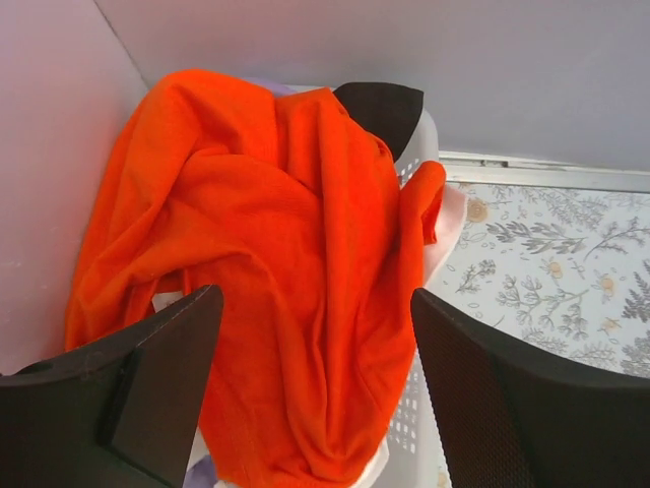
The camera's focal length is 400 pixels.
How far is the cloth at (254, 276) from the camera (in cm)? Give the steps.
Physical span ≈ 22.6 cm
Edge pixels: (205, 439), (311, 92)
Span in pixels = √((311 − 205)² + (439 − 92)²) = 363 px
Distance = focal length × physical span / span in pixels = 400 × 22.6 / 363 = 24.9 cm
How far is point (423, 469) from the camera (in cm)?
28.7
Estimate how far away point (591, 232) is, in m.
0.440
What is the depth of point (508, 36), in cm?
28.7
